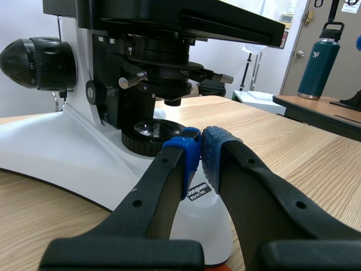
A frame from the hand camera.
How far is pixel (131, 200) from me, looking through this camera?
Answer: In this image, the depth of pixel (131, 200) is roughly 7.0 centimeters.
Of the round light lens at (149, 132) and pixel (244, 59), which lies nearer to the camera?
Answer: Of the round light lens at (149, 132) and pixel (244, 59), the one in front from the camera's view is the round light lens at (149, 132).
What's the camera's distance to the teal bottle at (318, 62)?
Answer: The camera is separated from the teal bottle at (318, 62) by 89.9 centimeters.
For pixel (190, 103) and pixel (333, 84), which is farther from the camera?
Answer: Comparing how far pixel (190, 103) and pixel (333, 84) are from the camera, the farther is pixel (333, 84).
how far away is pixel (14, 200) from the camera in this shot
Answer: From the lens, pixel (14, 200) is about 21.6 centimeters away.
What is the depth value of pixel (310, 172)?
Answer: Pixel (310, 172) has a depth from the camera of 35.0 centimeters.
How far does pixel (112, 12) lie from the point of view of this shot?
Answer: The depth of pixel (112, 12) is 10.6 centimeters.
